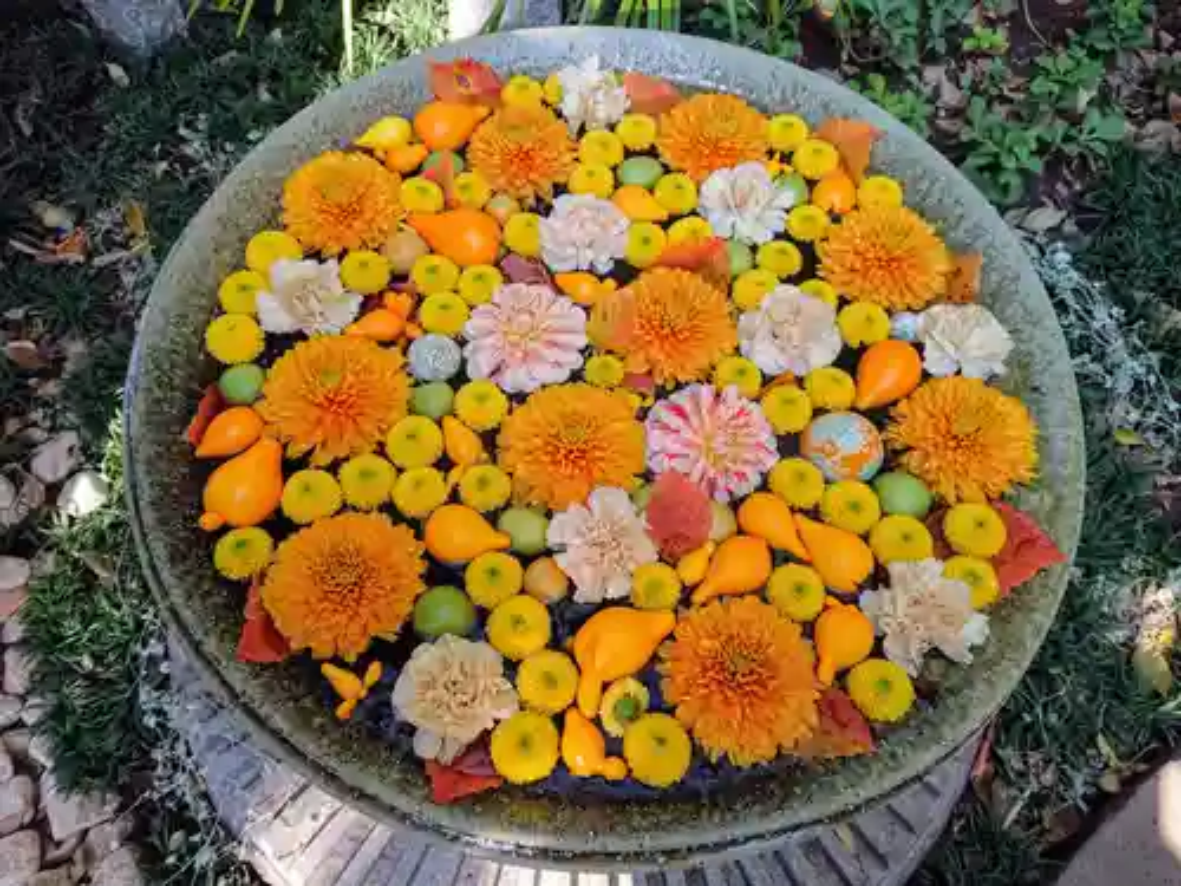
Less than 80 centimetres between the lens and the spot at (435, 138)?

No.

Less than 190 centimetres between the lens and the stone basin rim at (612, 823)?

Yes.

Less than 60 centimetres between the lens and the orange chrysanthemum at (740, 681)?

No.

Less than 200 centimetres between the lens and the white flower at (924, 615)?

Yes.

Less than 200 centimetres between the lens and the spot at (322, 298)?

Yes.

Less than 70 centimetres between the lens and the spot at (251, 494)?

No.

